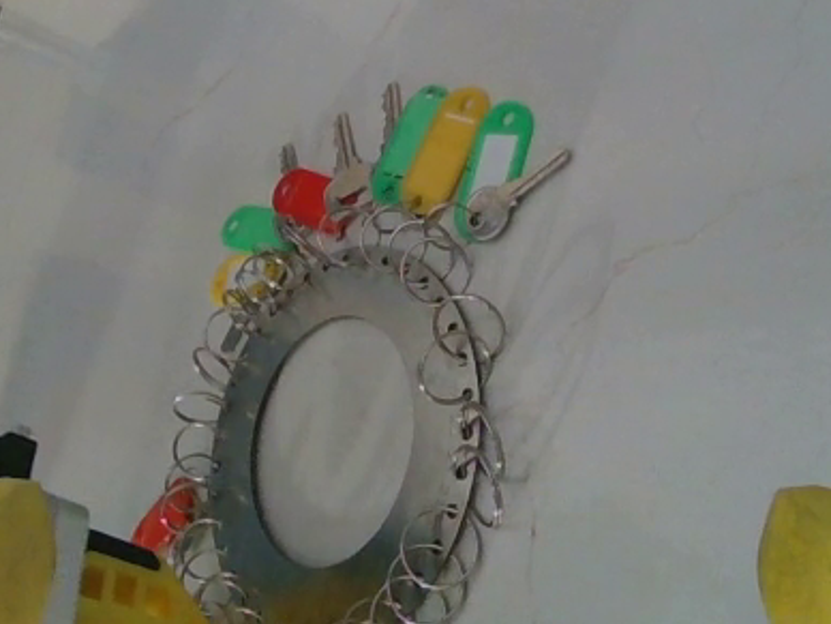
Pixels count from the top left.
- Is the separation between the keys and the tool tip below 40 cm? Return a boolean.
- True
